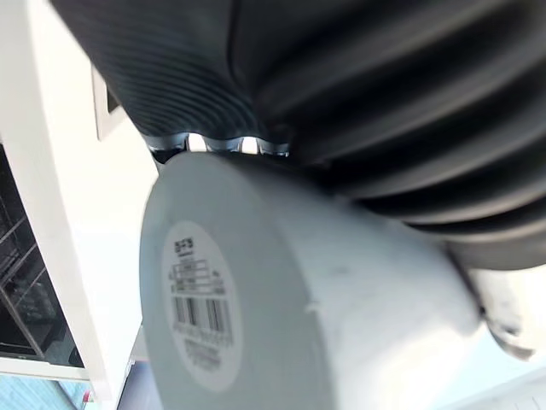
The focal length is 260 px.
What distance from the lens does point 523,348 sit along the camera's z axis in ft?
0.232

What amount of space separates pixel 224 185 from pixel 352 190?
33 mm

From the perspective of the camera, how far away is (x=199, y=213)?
7.7cm

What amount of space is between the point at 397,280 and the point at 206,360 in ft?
0.210

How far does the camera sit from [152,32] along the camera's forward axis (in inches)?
2.10

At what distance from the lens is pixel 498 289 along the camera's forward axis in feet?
0.218

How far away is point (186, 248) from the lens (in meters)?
0.084

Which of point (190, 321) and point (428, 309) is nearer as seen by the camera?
point (428, 309)

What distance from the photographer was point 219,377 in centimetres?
7.9

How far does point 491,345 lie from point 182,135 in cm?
11.7

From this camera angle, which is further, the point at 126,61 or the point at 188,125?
the point at 188,125

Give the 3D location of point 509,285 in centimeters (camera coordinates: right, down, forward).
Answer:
(5.7, 1.8, 6.5)

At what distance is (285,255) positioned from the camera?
2.19 inches

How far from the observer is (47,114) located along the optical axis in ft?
0.704

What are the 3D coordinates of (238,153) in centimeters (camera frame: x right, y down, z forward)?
(-1.2, -1.7, 7.5)

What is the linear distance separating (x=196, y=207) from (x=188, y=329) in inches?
1.71

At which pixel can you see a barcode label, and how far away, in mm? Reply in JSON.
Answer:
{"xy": [200, 312], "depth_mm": 83}
